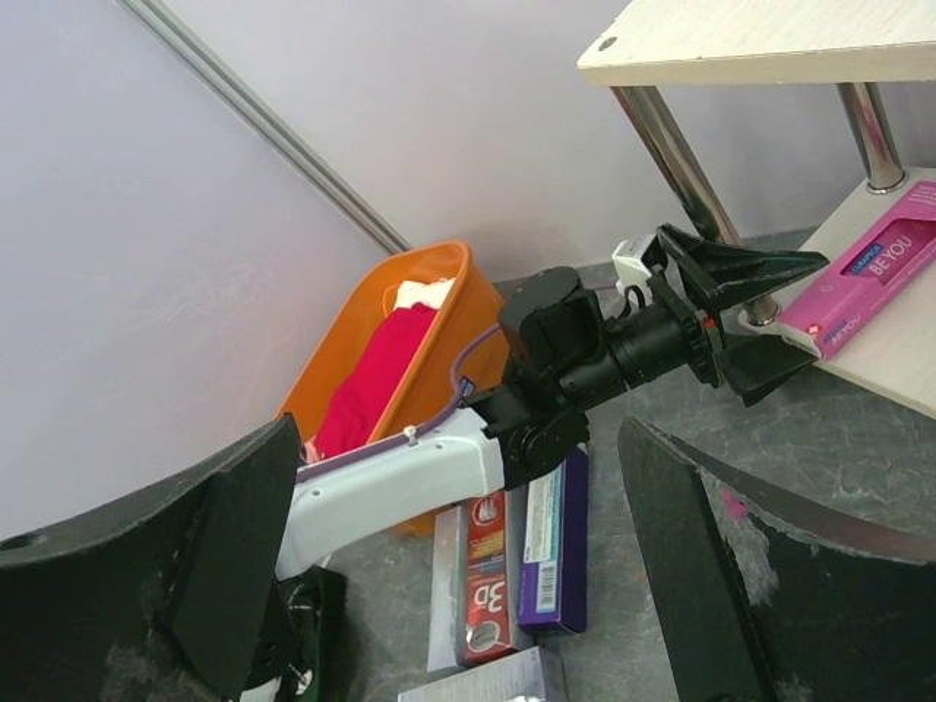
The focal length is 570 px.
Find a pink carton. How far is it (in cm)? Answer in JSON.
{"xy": [895, 249], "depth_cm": 43.3}
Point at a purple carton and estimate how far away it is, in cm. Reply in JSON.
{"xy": [553, 578], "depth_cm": 52.2}
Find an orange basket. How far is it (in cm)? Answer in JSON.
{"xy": [470, 310], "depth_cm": 71.2}
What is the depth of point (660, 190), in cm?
66.9
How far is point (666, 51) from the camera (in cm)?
30.7
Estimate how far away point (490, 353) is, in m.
0.745
